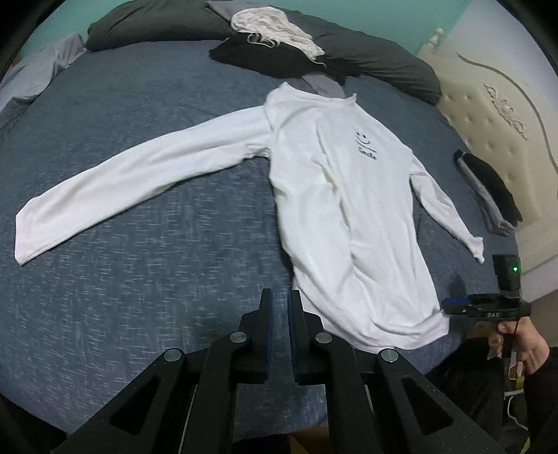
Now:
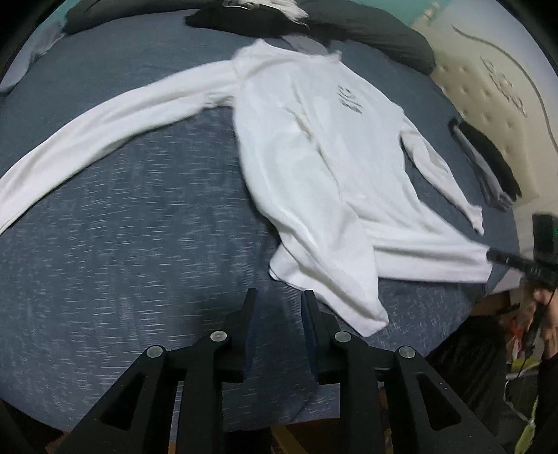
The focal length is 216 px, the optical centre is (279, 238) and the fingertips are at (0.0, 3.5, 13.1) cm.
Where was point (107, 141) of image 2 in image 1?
[156, 183]
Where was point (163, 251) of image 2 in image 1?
[219, 288]
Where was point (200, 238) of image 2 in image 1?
[249, 278]
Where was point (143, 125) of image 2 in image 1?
[190, 171]
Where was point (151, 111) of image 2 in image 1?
[196, 158]
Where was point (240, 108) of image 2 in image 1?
[275, 160]
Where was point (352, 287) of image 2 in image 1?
[354, 322]
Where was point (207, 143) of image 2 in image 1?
[250, 193]
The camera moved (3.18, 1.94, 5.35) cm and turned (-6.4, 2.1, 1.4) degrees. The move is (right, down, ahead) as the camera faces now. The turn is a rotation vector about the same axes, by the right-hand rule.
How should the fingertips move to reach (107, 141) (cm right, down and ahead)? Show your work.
In image 1: (156, 183)
Lens distortion: too large to triangulate
Depth by eye: about 17.6 cm
Right of the camera: about -20.6 cm
Down from the camera: about -11.6 cm
Offset = (right, down, depth) - fingertips = (-20.6, -11.6, 17.6) - (0.0, 3.5, 13.1) = (-20.6, -15.1, 4.5) cm
Between the fingers? no
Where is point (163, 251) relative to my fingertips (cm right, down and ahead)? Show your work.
In image 1: (219, 288)
Lens distortion: too large to triangulate
Depth by eye: about 17.5 cm
Right of the camera: about -10.5 cm
Down from the camera: about 1.1 cm
Offset = (right, down, depth) - fingertips = (-10.5, 1.1, 17.5) - (0.0, 3.5, 13.1) = (-10.5, -2.4, 4.4) cm
Between the fingers? no
